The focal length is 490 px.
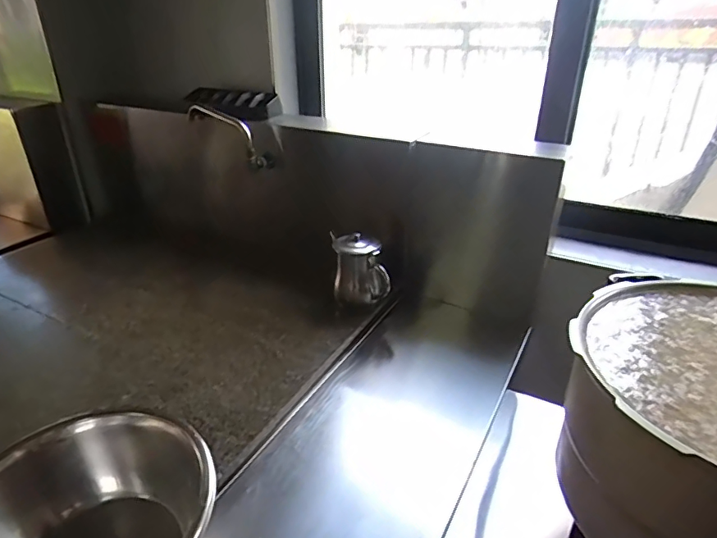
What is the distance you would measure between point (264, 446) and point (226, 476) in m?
0.085

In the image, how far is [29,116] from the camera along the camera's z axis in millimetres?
1383

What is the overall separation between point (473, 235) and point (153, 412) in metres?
0.789

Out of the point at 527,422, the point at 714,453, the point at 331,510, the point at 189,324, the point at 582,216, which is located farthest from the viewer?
the point at 582,216

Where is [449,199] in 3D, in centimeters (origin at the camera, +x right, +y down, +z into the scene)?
(20.5, -15.7, 110.0)

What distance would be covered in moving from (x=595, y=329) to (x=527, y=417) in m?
0.394

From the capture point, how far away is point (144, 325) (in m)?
1.022

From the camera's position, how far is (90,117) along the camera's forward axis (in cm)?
145.6

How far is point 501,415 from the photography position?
2.967ft

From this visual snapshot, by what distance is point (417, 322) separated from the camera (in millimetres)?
1213

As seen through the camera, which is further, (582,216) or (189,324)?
(582,216)

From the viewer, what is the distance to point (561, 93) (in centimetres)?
100.5

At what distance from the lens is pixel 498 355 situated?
1160mm

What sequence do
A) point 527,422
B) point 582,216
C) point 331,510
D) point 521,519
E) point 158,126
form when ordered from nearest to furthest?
point 331,510 → point 521,519 → point 527,422 → point 582,216 → point 158,126

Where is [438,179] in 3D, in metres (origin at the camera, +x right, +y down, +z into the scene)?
(0.177, -0.198, 1.073)

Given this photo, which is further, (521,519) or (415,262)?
(415,262)

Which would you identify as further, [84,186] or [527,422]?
[84,186]

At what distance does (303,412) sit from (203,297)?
428 millimetres

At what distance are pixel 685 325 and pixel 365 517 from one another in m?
0.472

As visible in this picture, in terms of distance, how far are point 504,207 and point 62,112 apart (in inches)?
50.94

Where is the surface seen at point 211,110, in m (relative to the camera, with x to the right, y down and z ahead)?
(-0.356, -0.383, 1.173)

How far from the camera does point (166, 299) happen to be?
1.118m

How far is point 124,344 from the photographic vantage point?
3.139ft
